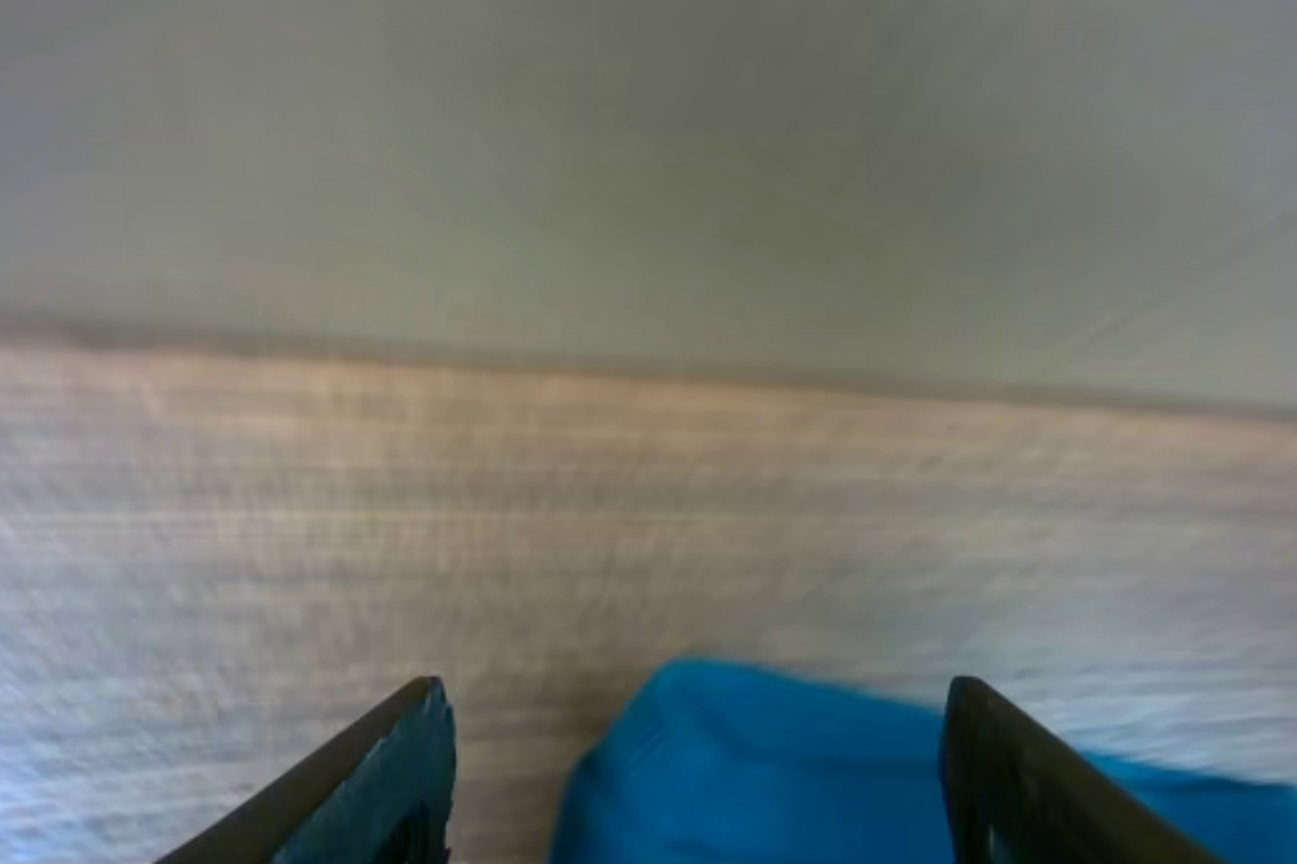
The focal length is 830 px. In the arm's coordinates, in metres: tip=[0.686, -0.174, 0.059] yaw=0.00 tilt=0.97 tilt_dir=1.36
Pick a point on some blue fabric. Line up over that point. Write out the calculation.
Blue fabric: pixel (758, 779)
Going straight down, the gripper lands at: (598, 766)
Error right in the image ≈ 0.030 m
Error up in the image ≈ -0.001 m
Image right, in the arm's axes = (cos(yaw), sin(yaw)) = (cos(0.00), sin(0.00)) = (1.000, 0.000)
Image up, in the arm's axes = (-sin(yaw), cos(yaw)) = (0.000, 1.000)
Move = error right × image right + error up × image up = 0.030 × (1.000, 0.000) + (-0.001) × (0.000, 1.000) = (0.030, -0.001) m
Target = tip + move = (0.686, -0.174) + (0.030, -0.001) = (0.716, -0.175) m
Distance to move = √(0.030² + (-0.001)²) = 0.030 m
Lined up before moving (within 0.02 m)? 0.030 ≥ 0.02, so no
